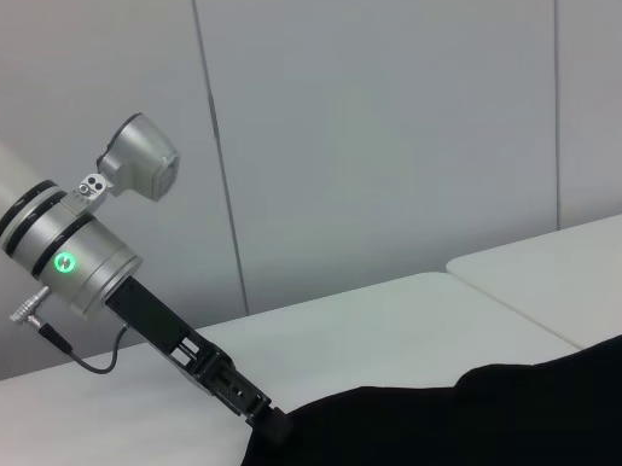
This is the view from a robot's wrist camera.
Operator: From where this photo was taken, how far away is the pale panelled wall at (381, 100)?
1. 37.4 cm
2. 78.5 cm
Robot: 2.
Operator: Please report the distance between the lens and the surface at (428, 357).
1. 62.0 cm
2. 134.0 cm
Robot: 1.
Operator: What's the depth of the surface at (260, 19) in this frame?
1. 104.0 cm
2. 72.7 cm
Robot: 2.
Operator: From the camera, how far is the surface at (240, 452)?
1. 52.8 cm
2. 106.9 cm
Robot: 1.
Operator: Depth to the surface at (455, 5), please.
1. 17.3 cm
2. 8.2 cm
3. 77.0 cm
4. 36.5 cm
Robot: 3.
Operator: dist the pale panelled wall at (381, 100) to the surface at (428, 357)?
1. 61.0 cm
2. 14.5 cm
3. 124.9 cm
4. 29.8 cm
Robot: 4.
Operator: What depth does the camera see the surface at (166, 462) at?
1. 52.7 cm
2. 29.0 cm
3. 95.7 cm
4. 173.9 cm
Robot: 1.
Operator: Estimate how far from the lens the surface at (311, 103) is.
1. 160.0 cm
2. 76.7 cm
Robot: 2.
